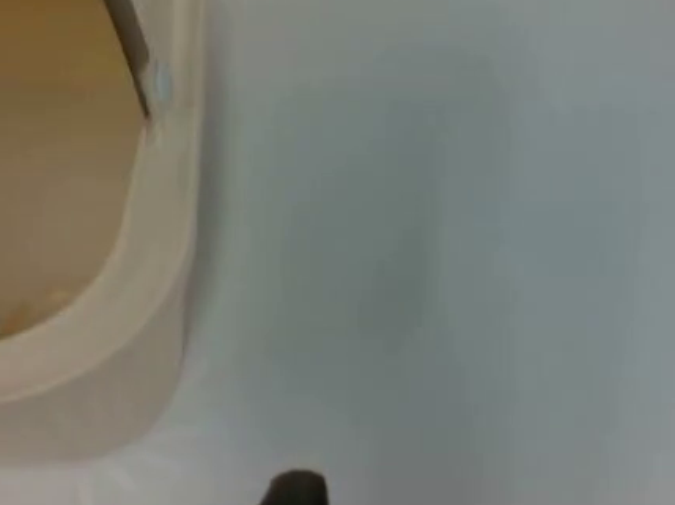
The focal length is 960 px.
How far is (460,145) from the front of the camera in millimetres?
529

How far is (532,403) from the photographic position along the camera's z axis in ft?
1.49

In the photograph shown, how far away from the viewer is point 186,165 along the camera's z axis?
0.36 m

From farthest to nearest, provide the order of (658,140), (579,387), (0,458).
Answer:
(658,140)
(579,387)
(0,458)

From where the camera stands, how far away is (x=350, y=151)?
525mm

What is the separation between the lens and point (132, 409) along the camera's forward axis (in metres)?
0.40

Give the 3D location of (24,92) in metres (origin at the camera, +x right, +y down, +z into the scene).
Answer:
(-0.165, -0.085, 0.518)

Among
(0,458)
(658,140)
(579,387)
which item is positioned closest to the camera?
(0,458)

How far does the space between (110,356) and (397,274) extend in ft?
0.65

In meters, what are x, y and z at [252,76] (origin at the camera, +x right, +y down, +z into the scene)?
(-0.048, -0.100, 0.548)

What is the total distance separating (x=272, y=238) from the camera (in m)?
0.50

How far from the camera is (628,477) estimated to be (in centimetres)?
43.8

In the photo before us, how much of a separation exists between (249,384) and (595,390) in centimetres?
16.7

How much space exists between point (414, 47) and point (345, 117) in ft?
0.21

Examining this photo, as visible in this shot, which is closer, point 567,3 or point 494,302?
point 494,302

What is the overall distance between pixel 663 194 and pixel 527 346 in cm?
12.3

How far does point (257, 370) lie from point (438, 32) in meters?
0.24

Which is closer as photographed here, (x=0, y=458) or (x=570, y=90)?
(x=0, y=458)

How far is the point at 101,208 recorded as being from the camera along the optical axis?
495 millimetres

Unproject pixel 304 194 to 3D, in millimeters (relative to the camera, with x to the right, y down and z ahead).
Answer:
(-18, -31, 510)

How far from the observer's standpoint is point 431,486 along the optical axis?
43.4 cm

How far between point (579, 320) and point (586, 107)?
0.14 m

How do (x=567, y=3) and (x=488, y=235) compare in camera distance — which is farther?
(x=567, y=3)
